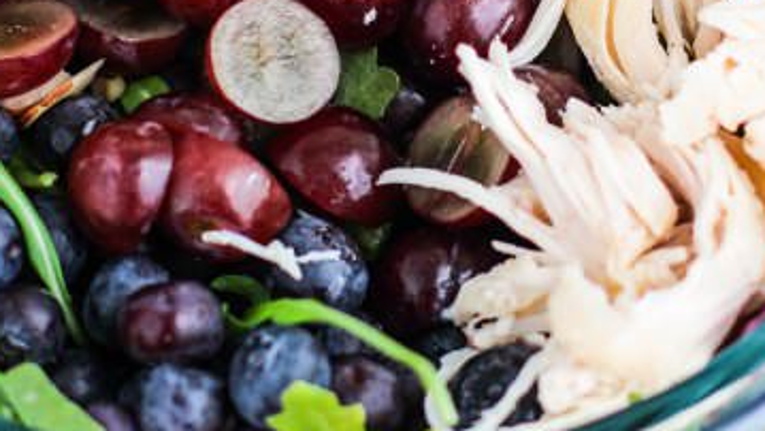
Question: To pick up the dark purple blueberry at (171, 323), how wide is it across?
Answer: around 1.5 cm

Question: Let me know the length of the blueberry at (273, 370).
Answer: around 1.5 cm

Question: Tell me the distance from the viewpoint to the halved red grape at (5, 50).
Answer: around 39.7 cm

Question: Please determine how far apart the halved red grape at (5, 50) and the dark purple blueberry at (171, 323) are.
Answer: around 5.6 cm

